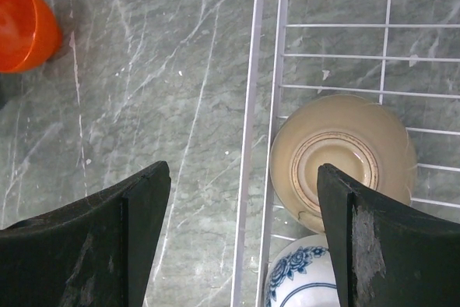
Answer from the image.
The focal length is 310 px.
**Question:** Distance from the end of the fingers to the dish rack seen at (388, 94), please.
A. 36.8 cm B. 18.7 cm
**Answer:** B

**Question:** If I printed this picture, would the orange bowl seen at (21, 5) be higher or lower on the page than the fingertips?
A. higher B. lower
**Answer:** A

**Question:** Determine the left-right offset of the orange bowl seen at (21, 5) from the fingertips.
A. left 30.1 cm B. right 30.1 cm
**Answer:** A

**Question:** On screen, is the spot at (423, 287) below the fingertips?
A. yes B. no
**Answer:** A

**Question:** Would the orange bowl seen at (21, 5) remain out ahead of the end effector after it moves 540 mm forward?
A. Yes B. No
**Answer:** B

